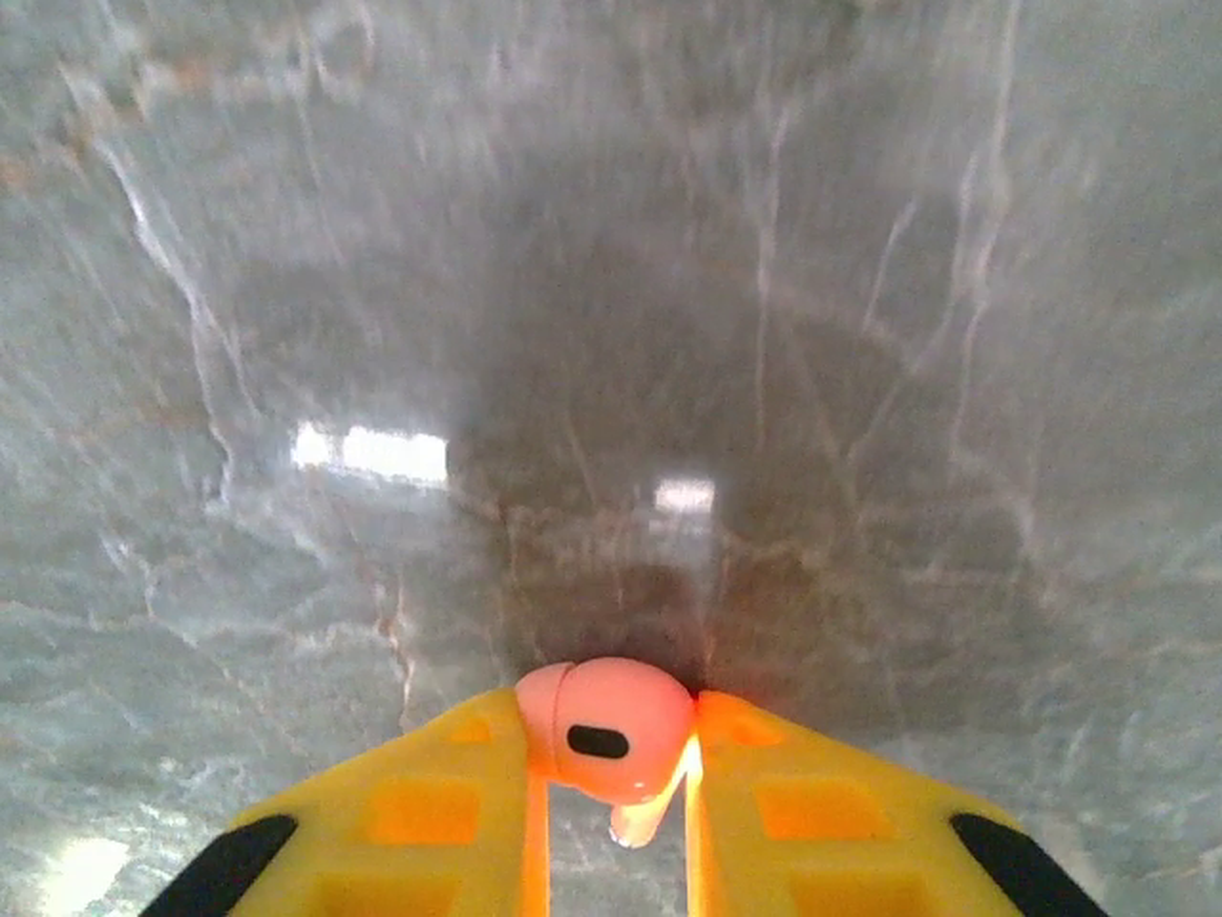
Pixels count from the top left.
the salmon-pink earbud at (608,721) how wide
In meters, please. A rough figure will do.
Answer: 0.02 m
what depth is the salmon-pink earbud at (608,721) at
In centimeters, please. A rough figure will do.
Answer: 8 cm
